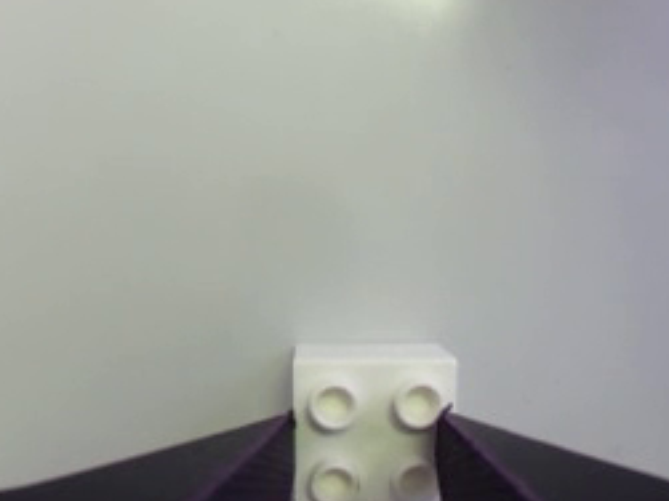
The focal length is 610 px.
distance from the small white two-by-two brick @ (369, 427) to the spot at (139, 137) is roughly 79 millimetres
The spot at (483, 182) sits 132 millimetres from the camera.
The vector from the spot at (219, 374) to the spot at (502, 145) has a length of 81 millimetres.
The range from the camera to the small white two-by-two brick @ (369, 427) is 118 millimetres.
The estimated depth of the spot at (219, 374) from the camera is 129 millimetres.
The z-distance from the camera to the spot at (254, 289) is 129 millimetres.
